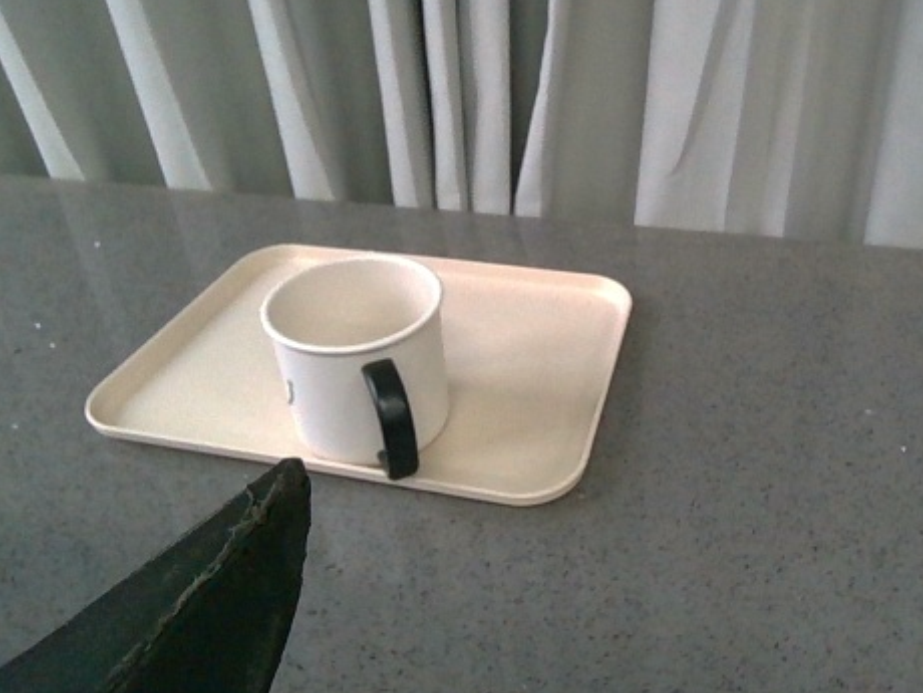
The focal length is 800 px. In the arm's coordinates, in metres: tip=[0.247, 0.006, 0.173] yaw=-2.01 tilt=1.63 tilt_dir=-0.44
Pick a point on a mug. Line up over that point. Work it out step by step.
Mug: pixel (356, 326)
Going straight down, the gripper lands: below the picture
Error right in the picture ≈ -0.143 m
Error up in the picture ≈ 0.343 m
Picture right, in the arm's axes = (cos(yaw), sin(yaw)) = (cos(-2.01), sin(-2.01)) = (-0.425, -0.905)
Picture up, in the arm's axes = (-sin(yaw), cos(yaw)) = (0.905, -0.425)
Move = error right * picture right + error up * picture up = -0.143 * (-0.425, -0.905) + 0.343 * (0.905, -0.425) = (0.371, -0.016) m
New position = tip + move = (0.247, 0.006) + (0.371, -0.016) = (0.618, -0.010) m
Length of the move = sqrt(0.371^2 + (-0.016)^2) = 0.371 m
Lined up to begin with (within 0.02 m)? 0.371 >= 0.02, so no
